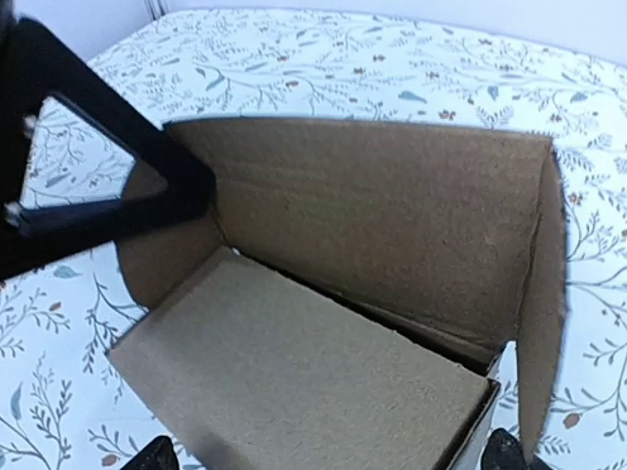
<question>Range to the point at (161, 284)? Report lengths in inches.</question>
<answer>5</answer>
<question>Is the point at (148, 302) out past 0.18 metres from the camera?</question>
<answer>no</answer>
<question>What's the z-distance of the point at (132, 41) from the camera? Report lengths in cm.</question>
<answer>67</answer>
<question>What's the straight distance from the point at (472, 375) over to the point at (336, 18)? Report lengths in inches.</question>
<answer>23</answer>
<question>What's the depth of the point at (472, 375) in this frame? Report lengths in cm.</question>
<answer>10</answer>
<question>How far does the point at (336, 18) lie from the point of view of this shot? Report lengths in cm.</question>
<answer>58</answer>
